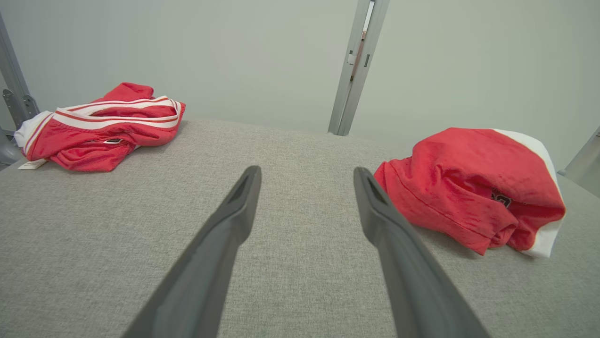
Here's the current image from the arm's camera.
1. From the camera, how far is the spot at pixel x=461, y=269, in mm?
Approx. 232 mm
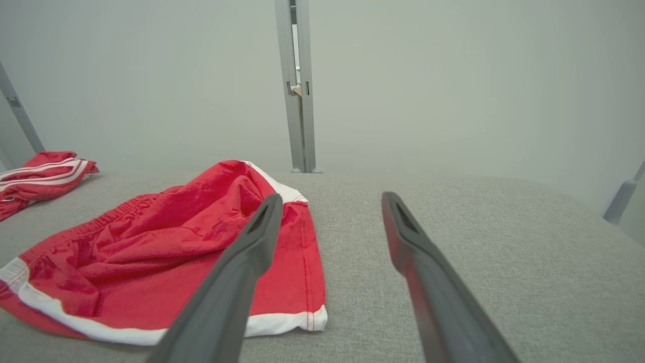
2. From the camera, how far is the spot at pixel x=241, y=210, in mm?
Approx. 288 mm
